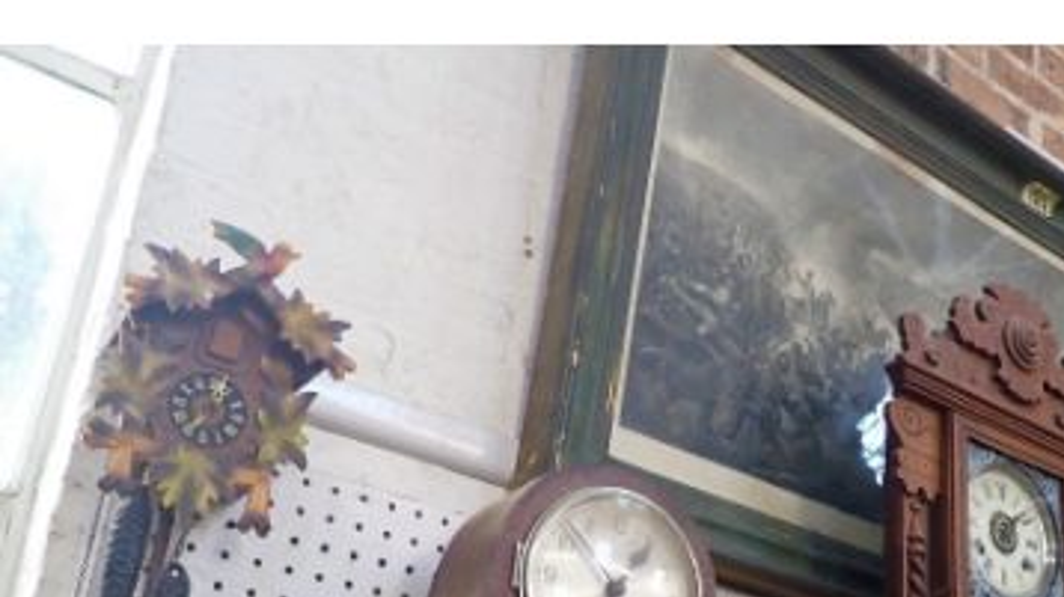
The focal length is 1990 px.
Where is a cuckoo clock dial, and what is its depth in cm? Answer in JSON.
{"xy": [206, 408], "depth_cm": 161.0}
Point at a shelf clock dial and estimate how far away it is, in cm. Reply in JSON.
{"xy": [610, 589], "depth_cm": 172.8}
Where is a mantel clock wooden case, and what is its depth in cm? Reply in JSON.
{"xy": [994, 583], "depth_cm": 197.3}
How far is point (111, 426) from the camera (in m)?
1.56
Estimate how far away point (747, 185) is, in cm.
214.7
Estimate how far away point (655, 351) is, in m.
1.99
